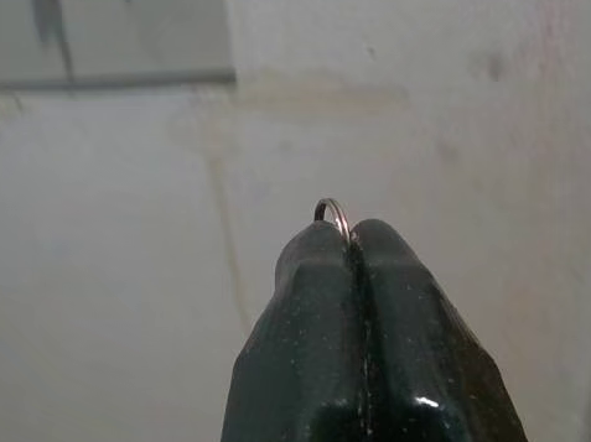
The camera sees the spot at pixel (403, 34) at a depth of 12.0 inches.
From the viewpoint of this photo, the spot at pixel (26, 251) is 19.1 inches away.
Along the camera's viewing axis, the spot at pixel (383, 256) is 3.1 inches out.
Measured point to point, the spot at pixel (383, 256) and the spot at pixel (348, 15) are 10.6 inches apart.
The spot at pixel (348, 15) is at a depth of 12.2 inches.
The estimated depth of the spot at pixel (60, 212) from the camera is 17.7 inches.
